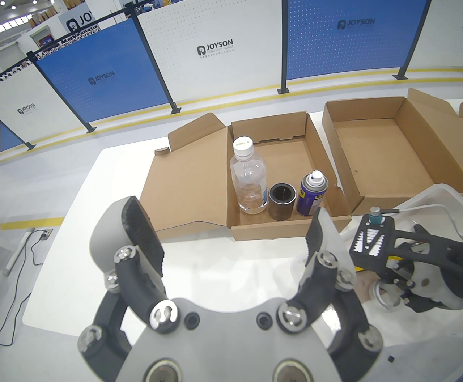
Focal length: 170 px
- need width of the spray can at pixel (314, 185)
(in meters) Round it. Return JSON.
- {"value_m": 0.04}
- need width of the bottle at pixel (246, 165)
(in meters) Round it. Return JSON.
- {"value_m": 0.06}
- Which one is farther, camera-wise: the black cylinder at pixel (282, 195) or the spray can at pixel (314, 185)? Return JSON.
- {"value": "black cylinder"}
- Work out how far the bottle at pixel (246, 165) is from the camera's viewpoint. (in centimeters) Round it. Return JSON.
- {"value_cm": 29}
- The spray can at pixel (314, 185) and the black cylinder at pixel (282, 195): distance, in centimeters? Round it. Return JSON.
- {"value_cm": 6}
